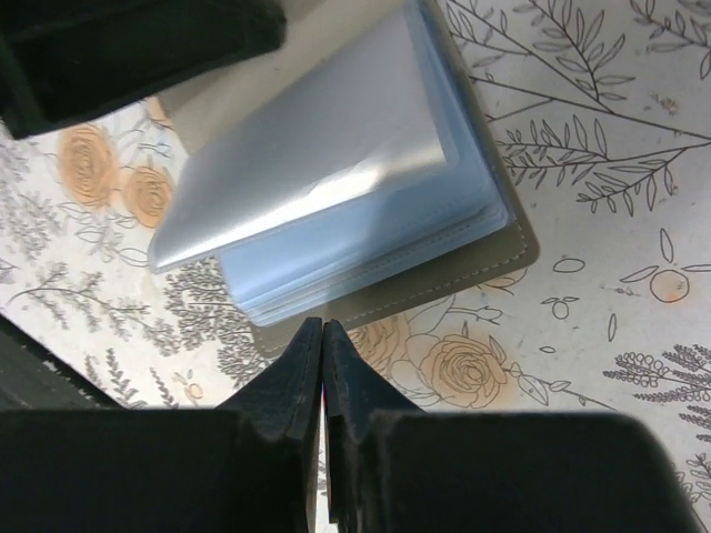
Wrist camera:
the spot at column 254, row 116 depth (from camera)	16.8cm
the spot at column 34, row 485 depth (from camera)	2.9cm
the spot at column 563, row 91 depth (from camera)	13.6cm
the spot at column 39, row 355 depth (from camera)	26.2cm
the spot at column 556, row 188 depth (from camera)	14.2cm
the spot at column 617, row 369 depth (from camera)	14.6cm
